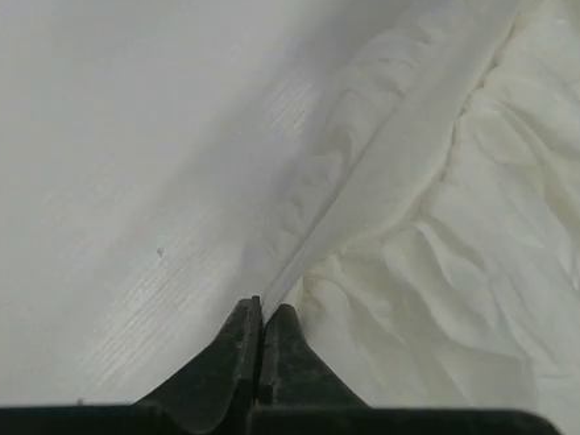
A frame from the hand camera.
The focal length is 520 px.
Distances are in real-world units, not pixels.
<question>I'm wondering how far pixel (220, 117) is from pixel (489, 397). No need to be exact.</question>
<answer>Approx. 8 inches</answer>
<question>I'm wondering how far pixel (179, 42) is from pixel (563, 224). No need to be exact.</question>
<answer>Approx. 9 inches</answer>
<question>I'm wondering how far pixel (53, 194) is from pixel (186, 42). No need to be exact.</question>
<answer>Approx. 4 inches</answer>
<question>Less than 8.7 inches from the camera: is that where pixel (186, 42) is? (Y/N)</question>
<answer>N</answer>
